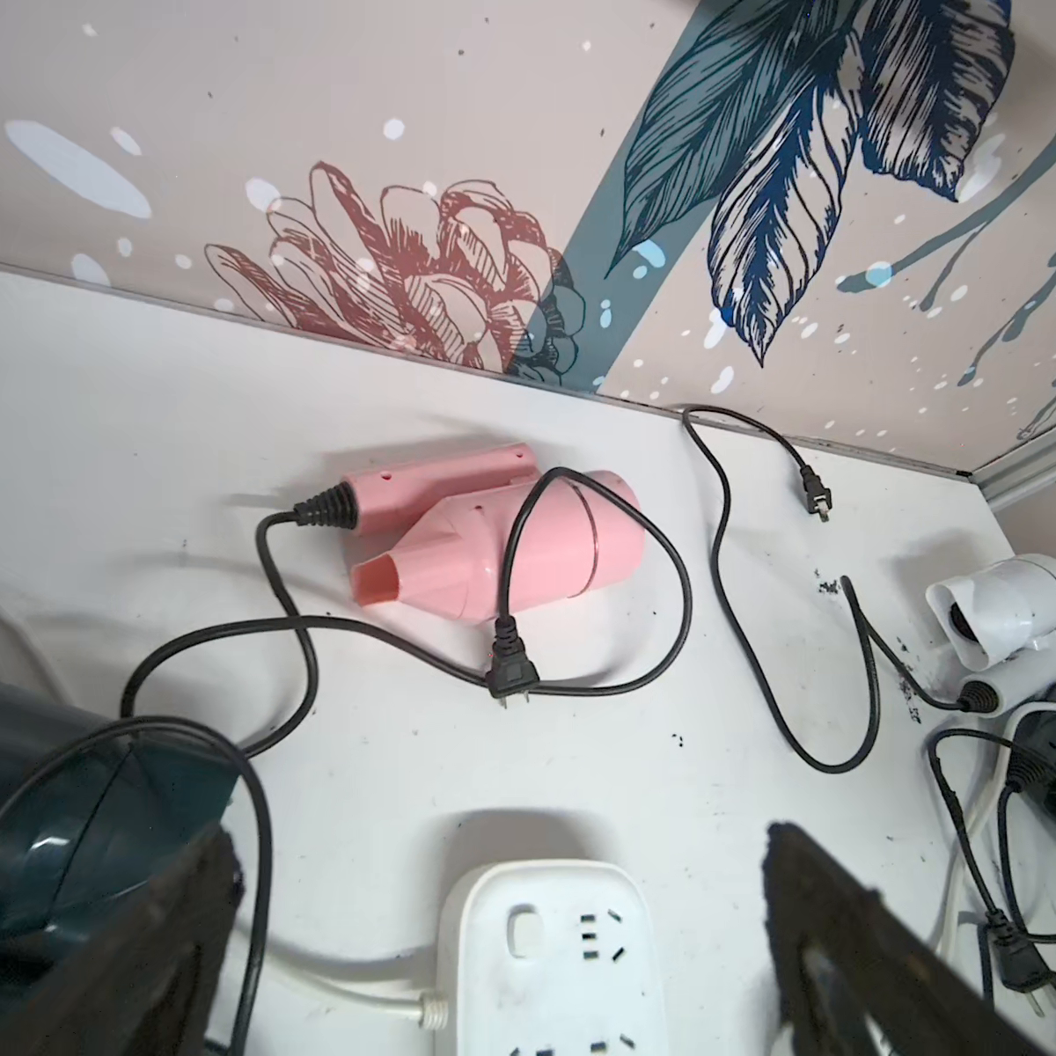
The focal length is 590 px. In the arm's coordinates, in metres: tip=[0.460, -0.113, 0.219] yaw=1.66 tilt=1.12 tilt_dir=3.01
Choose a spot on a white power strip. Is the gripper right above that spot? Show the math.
White power strip: pixel (549, 984)
Spot straight below the gripper: (299, 917)
Error right in the image ≈ 0.100 m
Error up in the image ≈ -0.022 m
Image right, in the arm's axes = (cos(yaw), sin(yaw)) = (cos(1.66), sin(1.66)) = (-0.089, 0.996)
Image up, in the arm's axes = (-sin(yaw), cos(yaw)) = (-0.996, -0.089)
Move = error right · image right + error up · image up = 0.100 · (-0.089, 0.996) + (-0.022) · (-0.996, -0.089) = (0.013, 0.102) m
Target = tip + move = (0.460, -0.113) + (0.013, 0.102) = (0.473, -0.011) m
Distance to move = √(0.013² + 0.102²) = 0.103 m
Lined up (within 0.02 m)? 0.103 ≥ 0.02, so no
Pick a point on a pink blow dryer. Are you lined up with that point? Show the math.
Pink blow dryer: pixel (456, 500)
Spot straight below the gripper: (299, 917)
Error right in the image ≈ 0.038 m
Error up in the image ≈ 0.164 m
Image right, in the arm's axes = (cos(yaw), sin(yaw)) = (cos(1.66), sin(1.66)) = (-0.089, 0.996)
Image up, in the arm's axes = (-sin(yaw), cos(yaw)) = (-0.996, -0.089)
Move = error right · image right + error up · image up = 0.038 · (-0.089, 0.996) + 0.164 · (-0.996, -0.089) = (-0.167, 0.023) m
Target = tip + move = (0.460, -0.113) + (-0.167, 0.023) = (0.293, -0.090) m
Distance to move = √((-0.167)² + 0.023²) = 0.169 m
Lined up (within 0.02 m)? 0.169 ≥ 0.02, so no
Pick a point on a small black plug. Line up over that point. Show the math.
Small black plug: pixel (509, 676)
Spot straight below the gripper: (299, 917)
Error right in the image ≈ 0.085 m
Error up in the image ≈ 0.100 m
Image right, in the arm's axes = (cos(yaw), sin(yaw)) = (cos(1.66), sin(1.66)) = (-0.089, 0.996)
Image up, in the arm's axes = (-sin(yaw), cos(yaw)) = (-0.996, -0.089)
Move = error right · image right + error up · image up = 0.085 · (-0.089, 0.996) + 0.100 · (-0.996, -0.089) = (-0.107, 0.076) m
Target = tip + move = (0.460, -0.113) + (-0.107, 0.076) = (0.353, -0.037) m
Distance to move = √((-0.107)² + 0.076²) = 0.131 m
Lined up before moving (within 0.02 m)? 0.131 ≥ 0.02, so no
